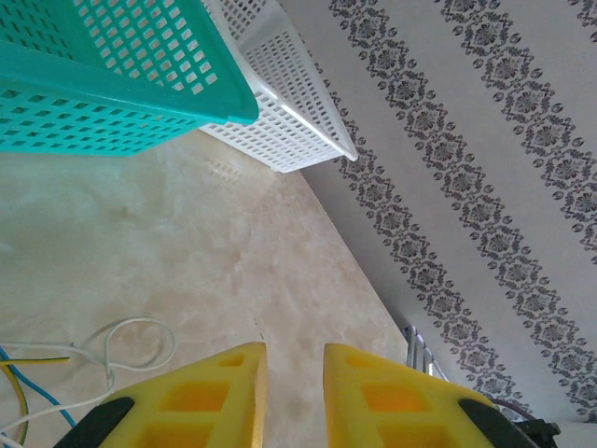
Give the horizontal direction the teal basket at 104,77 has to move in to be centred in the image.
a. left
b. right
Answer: b
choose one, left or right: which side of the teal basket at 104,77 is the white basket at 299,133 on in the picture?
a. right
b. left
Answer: a
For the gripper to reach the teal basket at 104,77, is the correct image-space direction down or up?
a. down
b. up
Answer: b
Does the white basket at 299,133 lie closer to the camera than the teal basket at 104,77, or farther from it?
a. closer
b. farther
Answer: b
